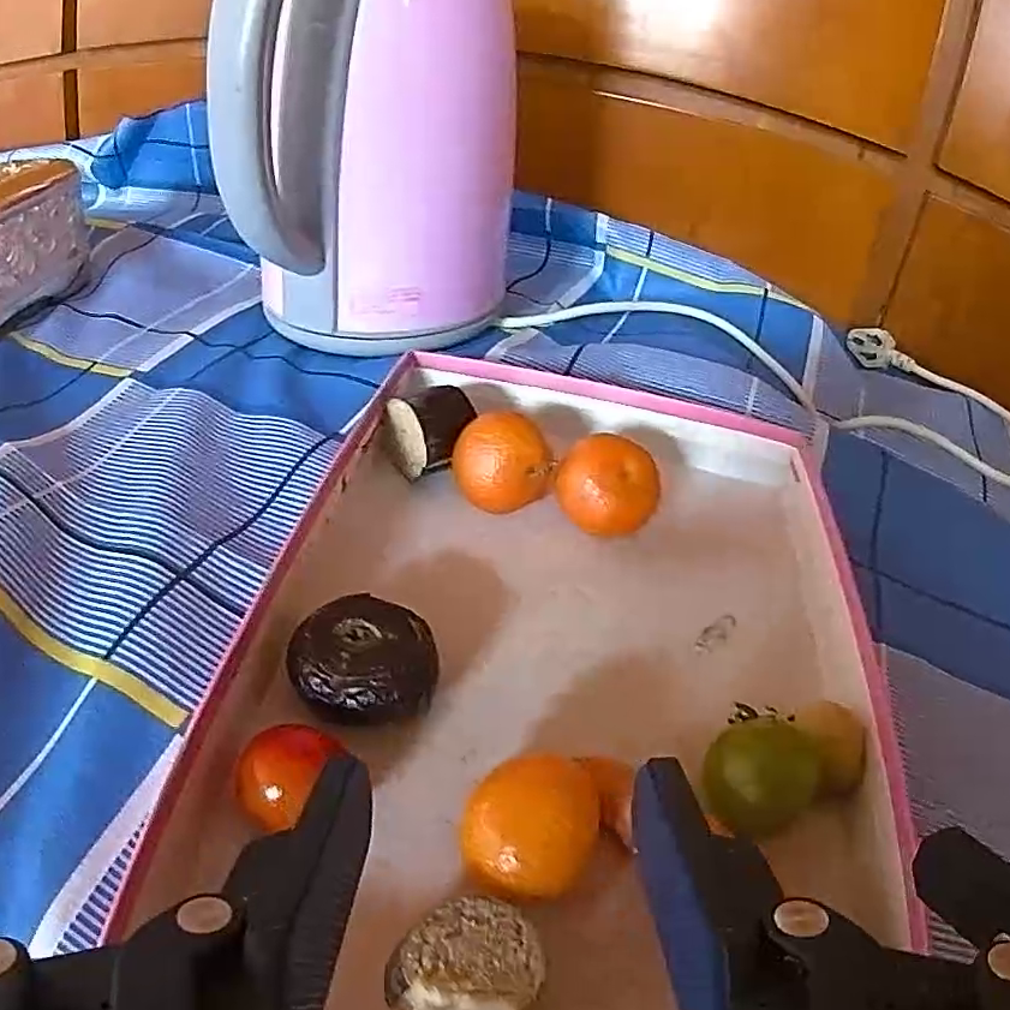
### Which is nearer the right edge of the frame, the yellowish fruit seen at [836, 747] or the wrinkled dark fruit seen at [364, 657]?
The yellowish fruit.

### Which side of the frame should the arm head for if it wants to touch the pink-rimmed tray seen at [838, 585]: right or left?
Right.

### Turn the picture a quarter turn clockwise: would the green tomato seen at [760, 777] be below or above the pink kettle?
Below.

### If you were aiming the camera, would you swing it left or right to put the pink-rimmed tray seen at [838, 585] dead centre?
Right.

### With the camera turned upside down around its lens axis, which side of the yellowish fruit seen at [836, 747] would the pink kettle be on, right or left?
Right.

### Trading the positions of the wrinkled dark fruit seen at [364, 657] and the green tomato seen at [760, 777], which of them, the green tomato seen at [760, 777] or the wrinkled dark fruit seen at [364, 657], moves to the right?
The wrinkled dark fruit.

